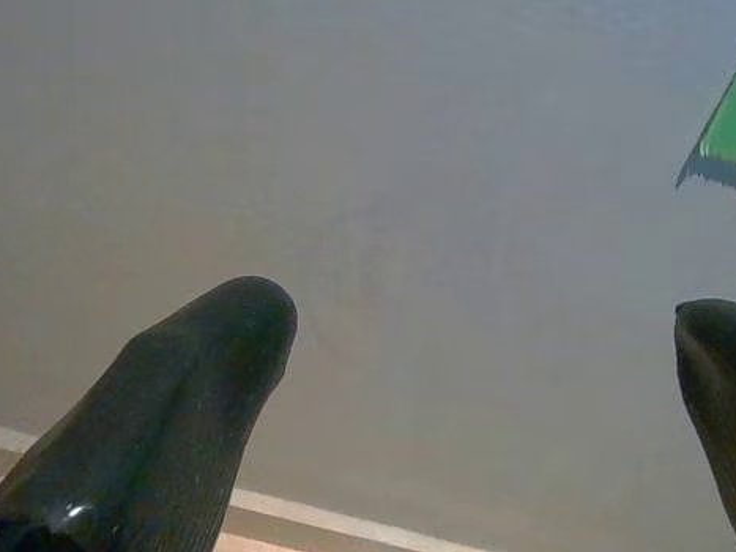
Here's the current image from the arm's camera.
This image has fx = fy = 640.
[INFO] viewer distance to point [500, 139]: 0.308 metres
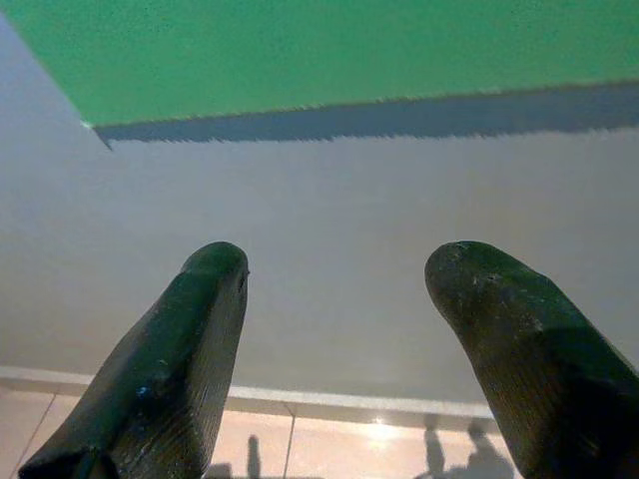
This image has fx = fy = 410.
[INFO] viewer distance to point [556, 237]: 0.297 metres
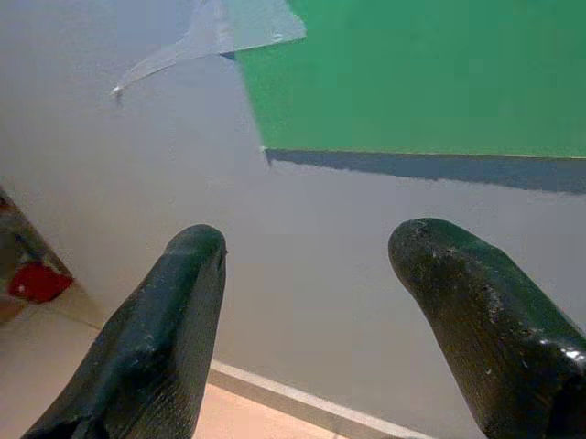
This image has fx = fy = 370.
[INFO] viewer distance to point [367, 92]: 0.292 metres
